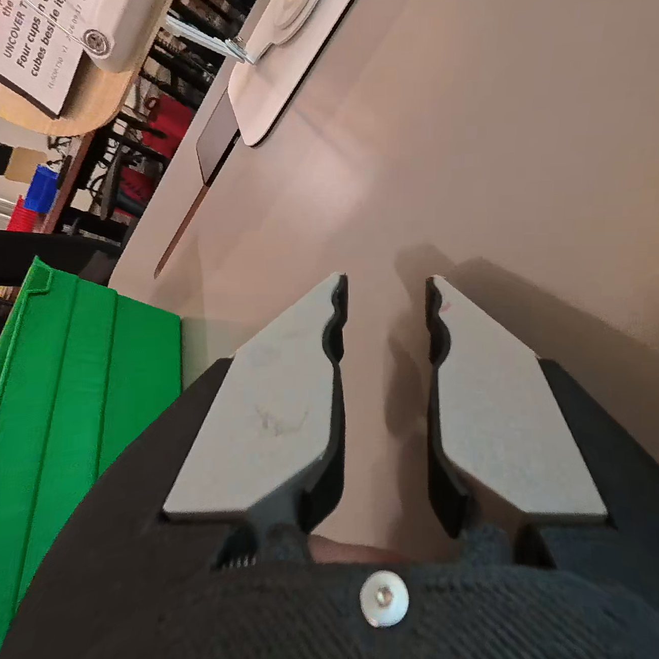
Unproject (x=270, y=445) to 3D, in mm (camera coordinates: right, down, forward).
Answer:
(-10, 21, 77)

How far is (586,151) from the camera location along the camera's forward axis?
119 millimetres

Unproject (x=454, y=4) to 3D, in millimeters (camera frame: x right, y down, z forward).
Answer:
(64, -161, 188)

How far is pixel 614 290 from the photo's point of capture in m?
0.10

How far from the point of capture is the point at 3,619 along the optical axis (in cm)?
19.9

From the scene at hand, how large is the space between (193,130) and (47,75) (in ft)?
0.90

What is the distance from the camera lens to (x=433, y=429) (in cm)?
7.5

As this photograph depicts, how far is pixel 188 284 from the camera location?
38.1cm

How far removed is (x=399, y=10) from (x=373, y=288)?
0.17m

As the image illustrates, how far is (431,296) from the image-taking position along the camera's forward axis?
0.12 meters

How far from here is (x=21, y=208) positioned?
2.59m

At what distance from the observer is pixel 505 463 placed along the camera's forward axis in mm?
67

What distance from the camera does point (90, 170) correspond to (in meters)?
2.57

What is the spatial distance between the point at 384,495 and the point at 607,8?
0.19m

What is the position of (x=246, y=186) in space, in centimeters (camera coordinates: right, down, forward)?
(-6.1, -11.6, 33.7)

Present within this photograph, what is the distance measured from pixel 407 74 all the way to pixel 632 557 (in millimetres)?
226
